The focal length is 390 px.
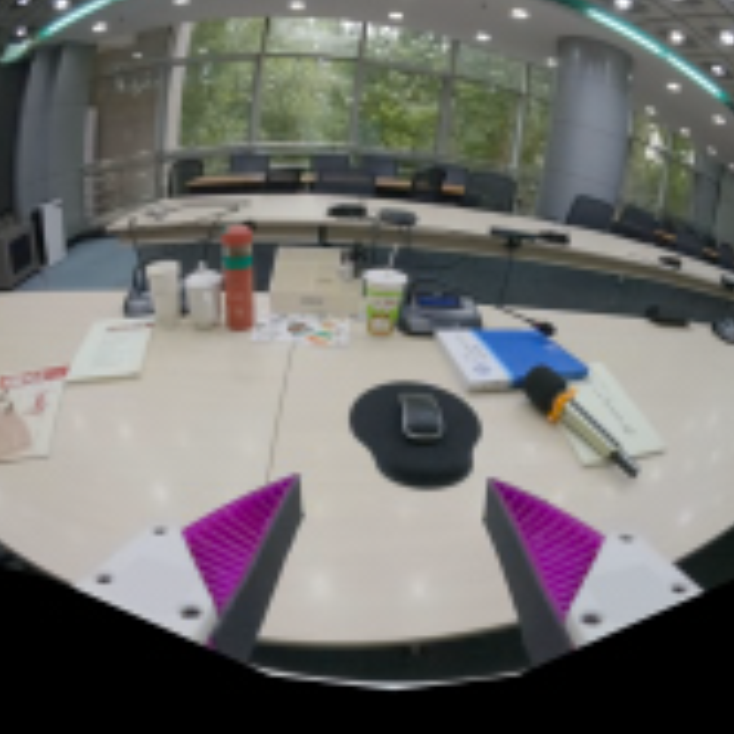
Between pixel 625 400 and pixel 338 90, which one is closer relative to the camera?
pixel 625 400

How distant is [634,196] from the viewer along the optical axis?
5.26 m

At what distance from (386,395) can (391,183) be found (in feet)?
11.33

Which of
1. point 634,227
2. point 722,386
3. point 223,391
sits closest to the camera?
point 223,391

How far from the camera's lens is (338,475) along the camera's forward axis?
0.51 meters

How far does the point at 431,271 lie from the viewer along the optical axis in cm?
225.2

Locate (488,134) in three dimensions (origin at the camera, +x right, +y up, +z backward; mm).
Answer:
(1828, 3548, -4956)

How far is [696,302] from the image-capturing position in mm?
2715

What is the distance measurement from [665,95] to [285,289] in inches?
241.69

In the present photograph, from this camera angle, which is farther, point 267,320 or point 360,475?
point 267,320

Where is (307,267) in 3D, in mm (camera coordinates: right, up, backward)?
(-152, 248, -944)

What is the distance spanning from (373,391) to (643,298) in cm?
308.6

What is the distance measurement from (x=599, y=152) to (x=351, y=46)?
358.6 centimetres

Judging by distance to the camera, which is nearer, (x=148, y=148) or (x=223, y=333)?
(x=223, y=333)

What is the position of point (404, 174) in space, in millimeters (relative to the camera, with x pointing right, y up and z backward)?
(503, 2712, -4986)

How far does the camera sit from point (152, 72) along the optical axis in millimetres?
3533

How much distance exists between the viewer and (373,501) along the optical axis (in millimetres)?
477

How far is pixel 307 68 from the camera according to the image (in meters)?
4.11

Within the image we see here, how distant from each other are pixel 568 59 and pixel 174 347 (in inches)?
191.50

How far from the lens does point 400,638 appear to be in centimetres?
32.1

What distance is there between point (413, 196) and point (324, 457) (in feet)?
9.68

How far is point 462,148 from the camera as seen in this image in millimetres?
5055

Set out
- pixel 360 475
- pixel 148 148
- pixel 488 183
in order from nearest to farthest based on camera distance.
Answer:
pixel 360 475, pixel 488 183, pixel 148 148
